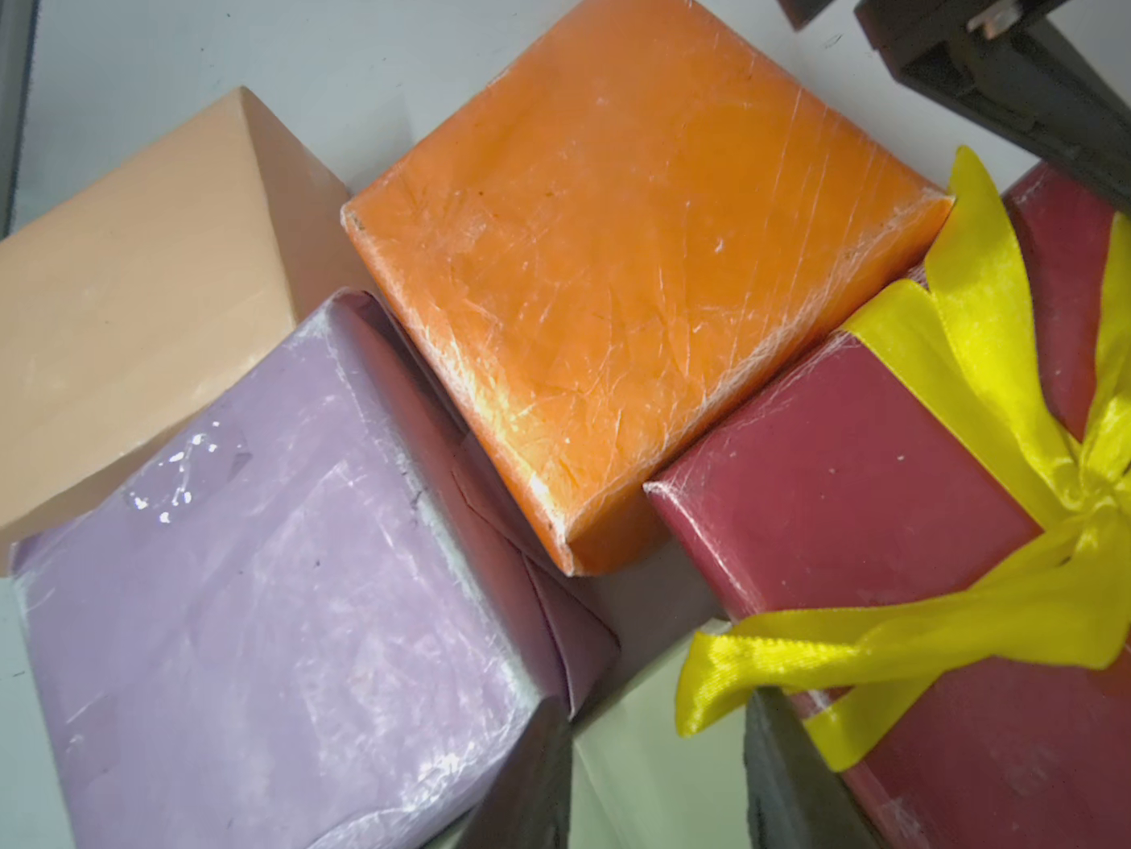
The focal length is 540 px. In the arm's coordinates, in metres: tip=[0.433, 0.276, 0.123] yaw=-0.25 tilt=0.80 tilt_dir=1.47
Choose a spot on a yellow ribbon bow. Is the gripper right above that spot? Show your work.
Yellow ribbon bow: at (1124, 565)
Going straight down, the gripper lands at: (610, 714)
Offset right in the image ~ 0.102 m
Offset up in the image ~ 0.025 m
Image right, in the arm's axes = (cos(yaw), sin(yaw)) = (cos(-0.25), sin(-0.25)) = (0.969, -0.247)
Image up, in the arm's axes = (-sin(yaw), cos(yaw)) = (0.247, 0.969)
Move = offset right * image right + offset up * image up = 0.102 * (0.969, -0.247) + 0.025 * (0.247, 0.969) = (0.105, -0.001) m
Goal = tip + move = (0.433, 0.276) + (0.105, -0.001) = (0.538, 0.275) m
Distance to move = sqrt(0.105**2 + (-0.001)**2) = 0.105 m
Lined up (within 0.02 m)? 0.105 >= 0.02, so no
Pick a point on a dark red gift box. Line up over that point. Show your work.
Dark red gift box: at (828, 502)
Going straight down, the gripper lands at: (610, 714)
Offset right in the image ~ 0.047 m
Offset up in the image ~ 0.039 m
Image right, in the arm's axes = (cos(yaw), sin(yaw)) = (cos(-0.25), sin(-0.25)) = (0.969, -0.247)
Image up, in the arm's axes = (-sin(yaw), cos(yaw)) = (0.247, 0.969)
Move = offset right * image right + offset up * image up = 0.047 * (0.969, -0.247) + 0.039 * (0.247, 0.969) = (0.055, 0.026) m
Goal = tip + move = (0.433, 0.276) + (0.055, 0.026) = (0.488, 0.302) m
Distance to move = sqrt(0.055**2 + 0.026**2) = 0.061 m
Lined up before moving (within 0.02 m)? 0.061 >= 0.02, so no
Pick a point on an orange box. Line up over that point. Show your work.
Orange box: at (645, 220)
Going straight down, the gripper lands at: (610, 714)
Offset right in the image ~ 0.005 m
Offset up in the image ~ 0.113 m
Image right, in the arm's axes = (cos(yaw), sin(yaw)) = (cos(-0.25), sin(-0.25)) = (0.969, -0.247)
Image up, in the arm's axes = (-sin(yaw), cos(yaw)) = (0.247, 0.969)
Move = offset right * image right + offset up * image up = 0.005 * (0.969, -0.247) + 0.113 * (0.247, 0.969) = (0.033, 0.108) m
Goal = tip + move = (0.433, 0.276) + (0.033, 0.108) = (0.466, 0.384) m
Distance to move = sqrt(0.033**2 + 0.108**2) = 0.113 m
Lined up before moving (within 0.02 m)? 0.113 >= 0.02, so no
